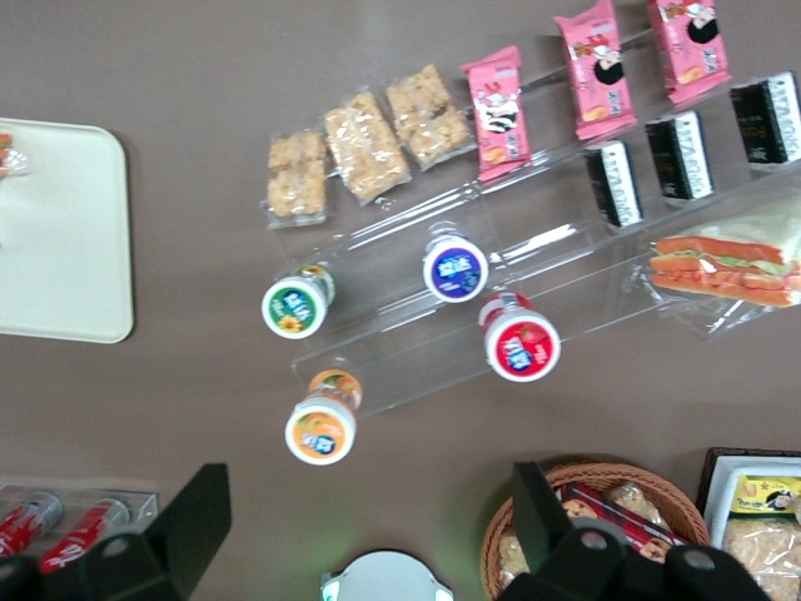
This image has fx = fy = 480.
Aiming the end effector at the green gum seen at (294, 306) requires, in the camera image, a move up.
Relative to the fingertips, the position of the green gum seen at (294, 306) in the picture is higher.
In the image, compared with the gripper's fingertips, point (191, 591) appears lower.
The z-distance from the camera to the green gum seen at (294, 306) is 16.9 inches.
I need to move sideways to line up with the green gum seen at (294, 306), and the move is 3.6 inches left.
